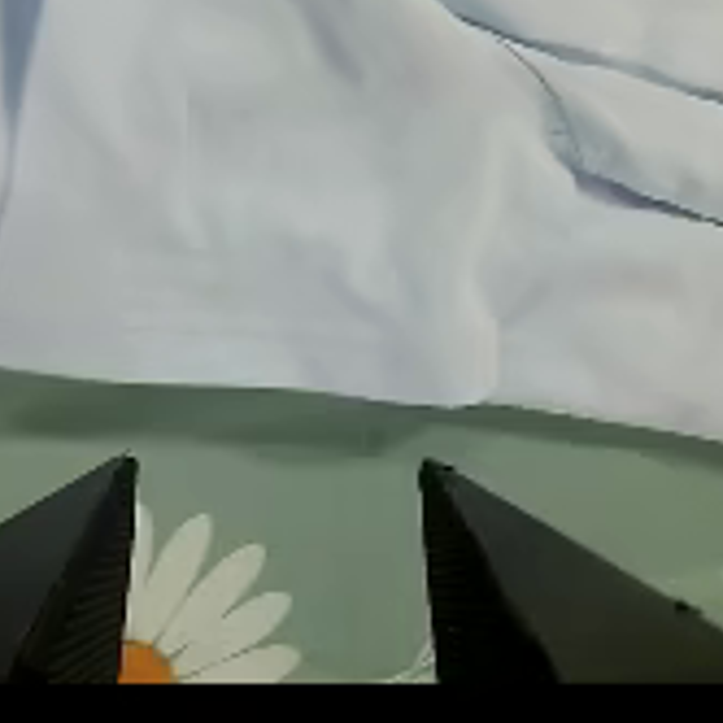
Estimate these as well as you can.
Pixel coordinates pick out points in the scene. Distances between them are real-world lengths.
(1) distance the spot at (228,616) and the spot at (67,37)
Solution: 17.9 cm.
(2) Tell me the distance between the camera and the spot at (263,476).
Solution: 32.5 cm.
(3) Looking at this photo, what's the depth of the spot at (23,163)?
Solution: 28.2 cm.
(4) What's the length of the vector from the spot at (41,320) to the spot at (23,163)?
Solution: 4.4 cm.
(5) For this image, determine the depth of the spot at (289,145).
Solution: 31.7 cm.
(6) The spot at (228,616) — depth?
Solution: 32.5 cm.
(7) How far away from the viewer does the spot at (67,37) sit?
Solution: 28.3 cm.
